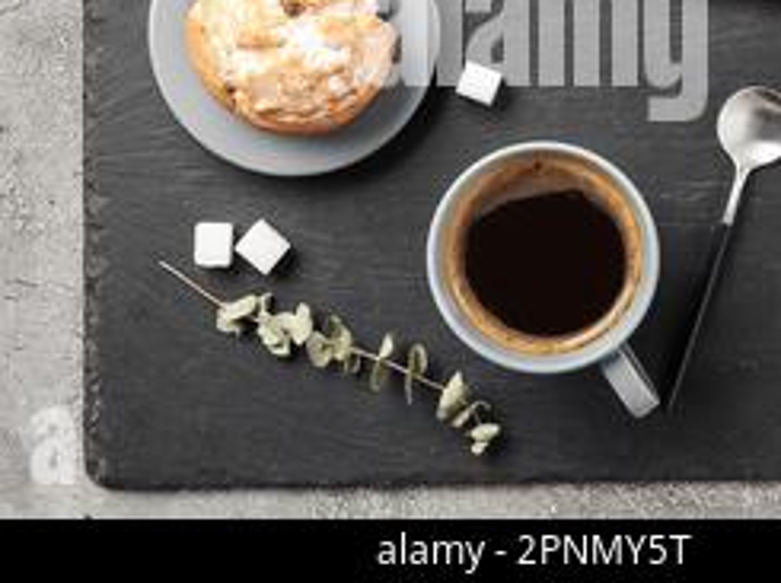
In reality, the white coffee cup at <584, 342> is 8.4 cm wide.
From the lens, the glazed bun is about 97.2 cm away.
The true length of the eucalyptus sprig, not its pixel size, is 14.6 cm.
